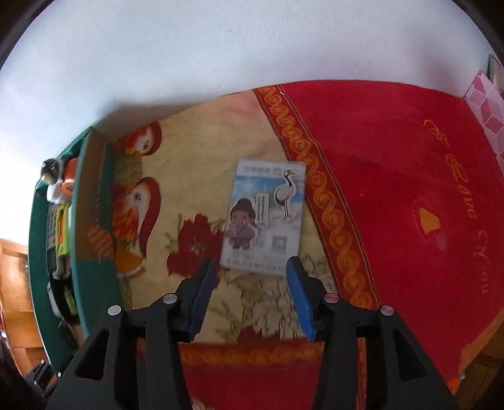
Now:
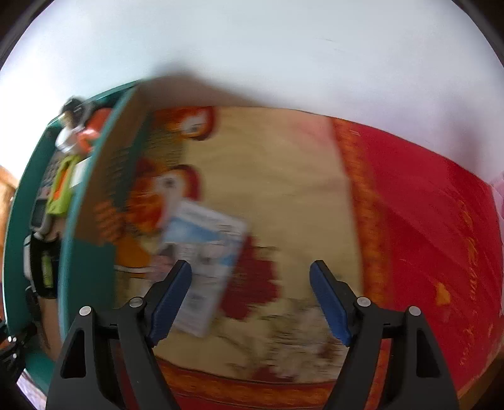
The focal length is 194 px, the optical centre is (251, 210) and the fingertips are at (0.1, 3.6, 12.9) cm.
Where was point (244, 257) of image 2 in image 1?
[202, 234]
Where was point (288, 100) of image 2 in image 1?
[211, 90]
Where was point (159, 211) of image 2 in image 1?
[136, 220]
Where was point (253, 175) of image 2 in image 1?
[196, 165]
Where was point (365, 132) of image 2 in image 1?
[292, 89]
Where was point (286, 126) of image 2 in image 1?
[216, 113]
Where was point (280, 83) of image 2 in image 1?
[197, 80]
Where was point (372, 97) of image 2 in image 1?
[285, 55]
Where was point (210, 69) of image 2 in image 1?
[139, 94]
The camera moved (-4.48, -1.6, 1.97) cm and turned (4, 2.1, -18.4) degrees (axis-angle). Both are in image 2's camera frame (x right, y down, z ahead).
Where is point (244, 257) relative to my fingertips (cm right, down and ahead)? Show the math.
Match in image 1: (202, 234)
Lens distortion: small
Without the rotation = (202, 234) rotated by (-4, -2.1, 18.4) degrees = (187, 230)
Parallax in x = 187 − 244 = -57 px
Pixels from centre = 187 − 251 = -64 px
Depth = (focal length × move right − pixels from centre × move ahead) ÷ parallax = (194 × (-4.48) − (-64) × 1.97) ÷ (-57) = (-869.12 − (-126.08)) ÷ (-57) = -743.04 ÷ (-57) = 13.0 cm
Right of the camera = (x − centre x) × depth ÷ focal length = (244 − 251) × 13.0 ÷ 194 = -0.5 cm
Down from the camera = (y − centre y) × depth ÷ focal length = (257 − 210) × 13.0 ÷ 194 = 3.1 cm
Offset = (right, down, depth) − fingertips = (-0.5, 3.1, 13.0) − (0.1, 3.6, 12.9) = (-0.6, -0.5, 0.1) cm
Between the fingers? yes
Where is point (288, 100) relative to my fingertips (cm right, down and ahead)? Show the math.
Match in image 1: (211, 90)
Lens distortion: too large to triangulate
Estimated depth ≈ 16.8 cm
Right of the camera ≈ 3.7 cm
Down from the camera ≈ -10.9 cm
Offset = (right, down, depth) − fingertips = (3.7, -10.9, 16.8) − (0.1, 3.6, 12.9) = (3.6, -14.5, 3.9) cm
Between the fingers? no
